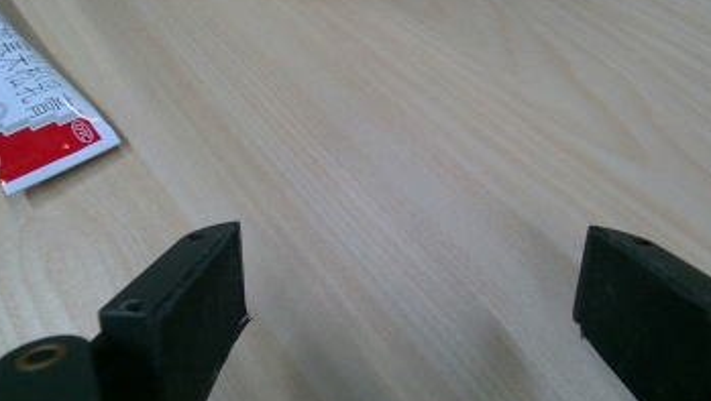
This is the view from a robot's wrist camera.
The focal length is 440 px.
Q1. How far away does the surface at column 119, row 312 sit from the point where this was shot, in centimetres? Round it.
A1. It's roughly 6 cm from the lens.

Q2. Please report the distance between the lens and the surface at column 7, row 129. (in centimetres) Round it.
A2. It's about 14 cm away.

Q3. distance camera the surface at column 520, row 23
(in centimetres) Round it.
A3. Its depth is about 18 cm.

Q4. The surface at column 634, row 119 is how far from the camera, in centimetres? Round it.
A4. I'd estimate 16 cm.

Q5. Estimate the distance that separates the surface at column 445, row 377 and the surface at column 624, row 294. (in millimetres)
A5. Somewhere around 52 mm.

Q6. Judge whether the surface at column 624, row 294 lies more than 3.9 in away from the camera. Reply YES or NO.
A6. NO

